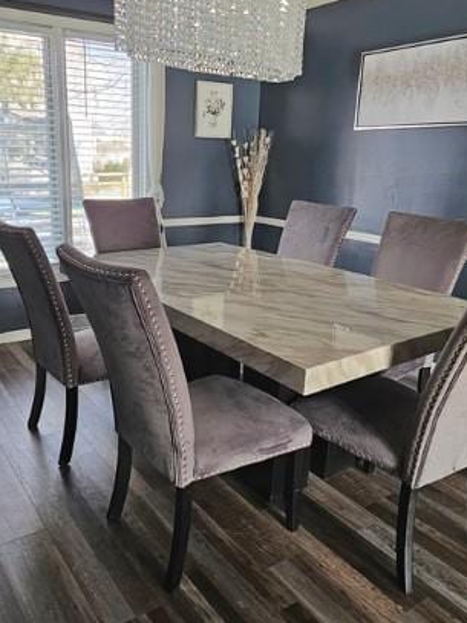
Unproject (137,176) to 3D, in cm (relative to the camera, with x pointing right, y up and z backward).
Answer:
(-73, 101, -387)

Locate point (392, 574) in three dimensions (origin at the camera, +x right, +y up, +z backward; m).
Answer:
(0.50, -0.84, -1.73)

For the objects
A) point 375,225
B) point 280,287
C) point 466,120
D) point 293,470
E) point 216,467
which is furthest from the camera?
point 375,225

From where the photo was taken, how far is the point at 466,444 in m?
1.70

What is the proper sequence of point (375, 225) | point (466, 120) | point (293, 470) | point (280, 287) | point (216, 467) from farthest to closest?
point (375, 225), point (466, 120), point (280, 287), point (293, 470), point (216, 467)

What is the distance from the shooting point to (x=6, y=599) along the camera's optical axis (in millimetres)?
1515

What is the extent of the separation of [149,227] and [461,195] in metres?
1.85

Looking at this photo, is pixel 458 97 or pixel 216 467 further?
pixel 458 97

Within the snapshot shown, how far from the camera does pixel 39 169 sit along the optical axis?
3.42 m

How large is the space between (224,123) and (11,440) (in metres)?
2.96

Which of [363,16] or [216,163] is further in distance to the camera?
[216,163]

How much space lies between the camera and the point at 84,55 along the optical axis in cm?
345

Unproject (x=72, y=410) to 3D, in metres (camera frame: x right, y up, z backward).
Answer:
(-0.69, -0.42, -2.18)

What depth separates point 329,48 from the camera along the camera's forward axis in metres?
3.79

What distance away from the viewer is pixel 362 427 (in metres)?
1.73

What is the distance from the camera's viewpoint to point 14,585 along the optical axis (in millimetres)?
1564

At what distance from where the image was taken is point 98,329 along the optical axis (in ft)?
5.08

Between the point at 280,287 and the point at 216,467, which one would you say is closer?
the point at 216,467

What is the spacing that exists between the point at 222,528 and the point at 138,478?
0.46 metres

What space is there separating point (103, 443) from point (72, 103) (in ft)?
7.66

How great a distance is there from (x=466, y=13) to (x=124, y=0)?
6.72 ft

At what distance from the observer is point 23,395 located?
9.10 feet

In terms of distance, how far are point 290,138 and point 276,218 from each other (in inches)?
25.2
